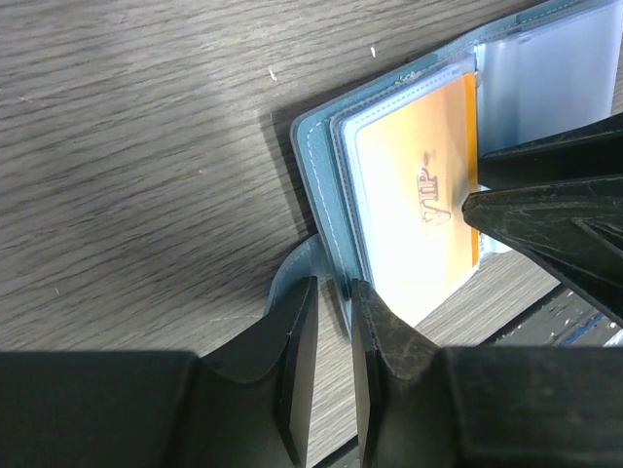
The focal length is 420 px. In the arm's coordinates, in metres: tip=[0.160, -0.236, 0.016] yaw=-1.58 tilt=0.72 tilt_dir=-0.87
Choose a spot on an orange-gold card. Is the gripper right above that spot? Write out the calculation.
Orange-gold card: at (416, 145)
Going straight down, the gripper lands at: (330, 287)
Error right in the image ≈ 0.029 m
Error up in the image ≈ 0.048 m
Image right, in the arm's axes = (cos(yaw), sin(yaw)) = (cos(-1.58), sin(-1.58)) = (-0.009, -1.000)
Image up, in the arm's axes = (-sin(yaw), cos(yaw)) = (1.000, -0.009)
Move = error right × image right + error up × image up = 0.029 × (-0.009, -1.000) + 0.048 × (1.000, -0.009) = (0.048, -0.029) m
Goal = tip + move = (0.160, -0.236) + (0.048, -0.029) = (0.208, -0.265) m
Distance to move = √(0.048² + (-0.029)²) = 0.056 m
Lined up (within 0.02 m)? 0.056 ≥ 0.02, so no
